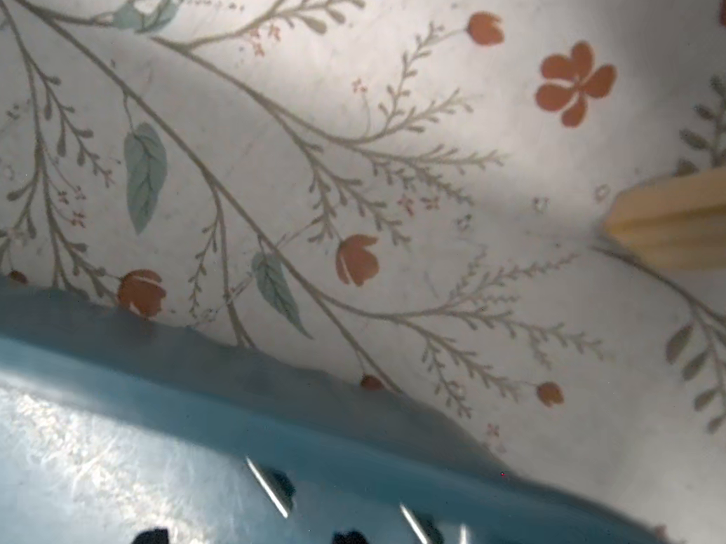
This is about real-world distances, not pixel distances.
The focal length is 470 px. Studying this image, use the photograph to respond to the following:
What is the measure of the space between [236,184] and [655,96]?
3.83 inches

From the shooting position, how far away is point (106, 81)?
0.100 m

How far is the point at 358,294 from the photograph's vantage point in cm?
11.8

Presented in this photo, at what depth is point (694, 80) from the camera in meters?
0.127

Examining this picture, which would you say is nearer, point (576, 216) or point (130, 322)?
point (130, 322)

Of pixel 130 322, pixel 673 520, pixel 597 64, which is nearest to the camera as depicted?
pixel 130 322

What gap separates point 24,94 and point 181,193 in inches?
1.65

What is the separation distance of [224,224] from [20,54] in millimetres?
59

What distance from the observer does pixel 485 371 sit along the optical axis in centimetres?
12.7

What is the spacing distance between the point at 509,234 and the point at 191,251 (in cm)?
7.6

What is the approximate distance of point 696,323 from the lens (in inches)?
5.35

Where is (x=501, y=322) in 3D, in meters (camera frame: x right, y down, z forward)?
(0.032, 0.012, 0.126)

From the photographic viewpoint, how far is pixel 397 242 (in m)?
0.119

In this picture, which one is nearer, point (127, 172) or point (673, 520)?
point (127, 172)

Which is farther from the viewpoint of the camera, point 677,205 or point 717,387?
point 717,387

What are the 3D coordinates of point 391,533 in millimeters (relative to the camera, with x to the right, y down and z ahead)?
(6, 65, 128)

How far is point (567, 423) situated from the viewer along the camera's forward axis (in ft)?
0.437

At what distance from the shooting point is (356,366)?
12.1 centimetres

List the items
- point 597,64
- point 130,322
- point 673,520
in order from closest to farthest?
point 130,322 < point 597,64 < point 673,520

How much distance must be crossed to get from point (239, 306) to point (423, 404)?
5.2 cm

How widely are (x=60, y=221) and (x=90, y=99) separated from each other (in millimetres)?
28

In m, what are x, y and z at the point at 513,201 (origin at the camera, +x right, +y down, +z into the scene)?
(0.033, -0.015, 0.123)

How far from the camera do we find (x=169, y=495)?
11.4 cm
